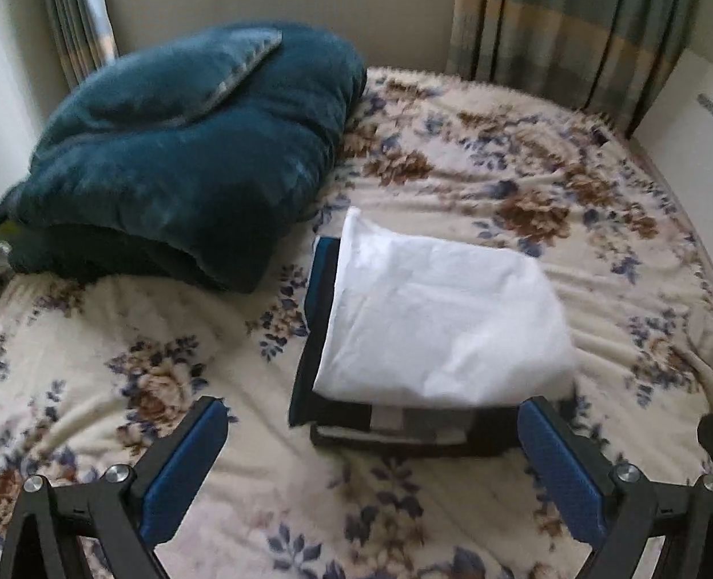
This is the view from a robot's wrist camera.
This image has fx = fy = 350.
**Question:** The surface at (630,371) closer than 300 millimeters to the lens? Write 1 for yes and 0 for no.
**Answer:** 0

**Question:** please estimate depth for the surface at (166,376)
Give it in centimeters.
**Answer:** 44.1 centimeters

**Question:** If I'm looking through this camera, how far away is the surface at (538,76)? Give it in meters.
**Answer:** 0.994 meters

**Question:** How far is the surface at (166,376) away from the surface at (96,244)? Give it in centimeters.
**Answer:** 28.4 centimeters

